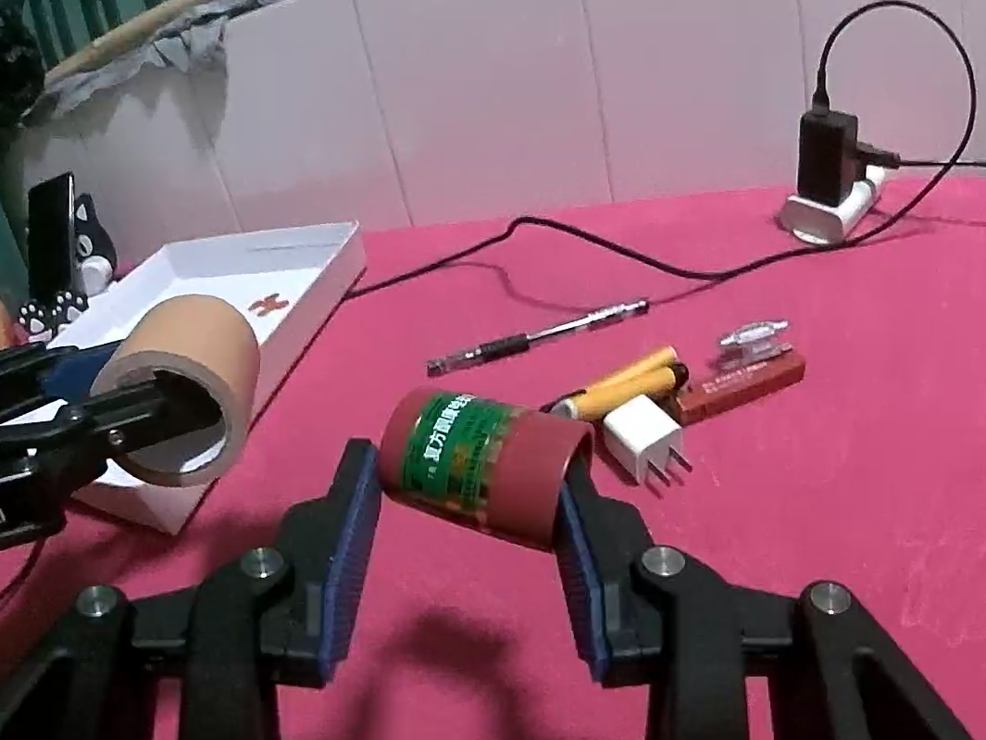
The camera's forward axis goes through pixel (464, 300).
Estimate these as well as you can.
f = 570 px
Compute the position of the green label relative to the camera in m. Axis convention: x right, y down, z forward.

(-0.001, 0.026, 0.112)

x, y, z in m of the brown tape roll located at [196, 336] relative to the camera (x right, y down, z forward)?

(-0.080, 0.010, 0.159)

